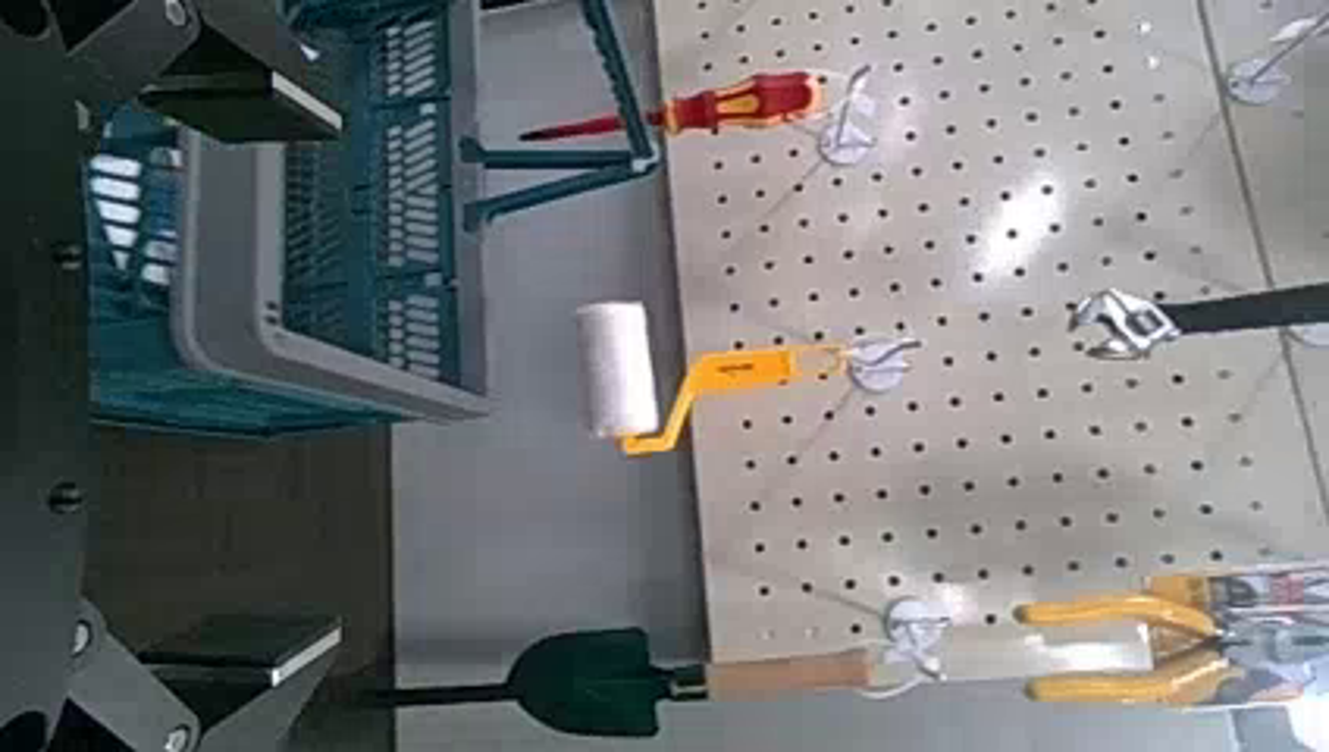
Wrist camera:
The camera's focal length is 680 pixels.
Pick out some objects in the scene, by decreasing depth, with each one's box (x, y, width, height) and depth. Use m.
1. white pegboard: [655, 0, 674, 658], 0.488 m
2. red screwdriver: [520, 72, 301, 69], 0.428 m
3. teal plastic basket: [85, 3, 376, 433], 0.423 m
4. yellow paint roller: [577, 301, 341, 153], 0.396 m
5. yellow handled pliers: [1016, 592, 228, 113], 0.345 m

